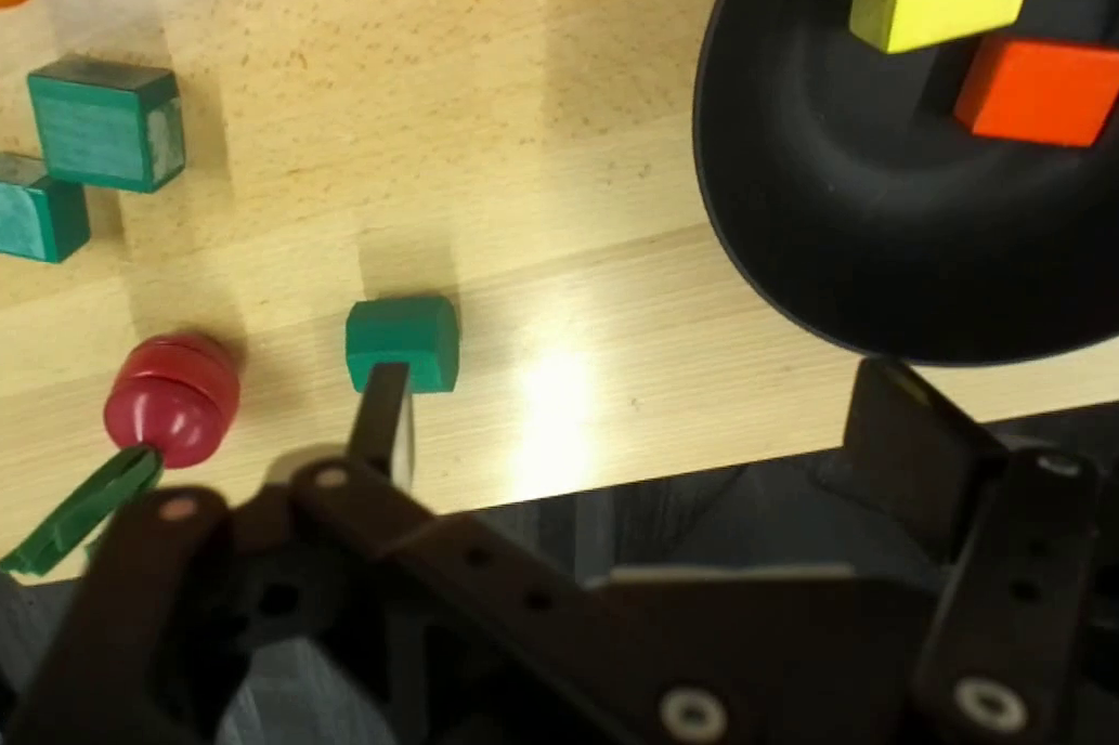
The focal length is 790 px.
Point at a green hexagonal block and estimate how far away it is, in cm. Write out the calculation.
Pixel: (26, 207)
Endpoints: (14, 254), (33, 159)
Apparent size = √((33 − 14)² + (254 − 159)²) = 97 px
Actual size ≈ 3.8 cm
Distance from the camera = focal length × actual size / apparent size = 790 × 3.8 / 97 = 30.9 cm
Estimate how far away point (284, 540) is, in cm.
10.9
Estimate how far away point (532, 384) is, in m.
0.352
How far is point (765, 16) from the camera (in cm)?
24.0
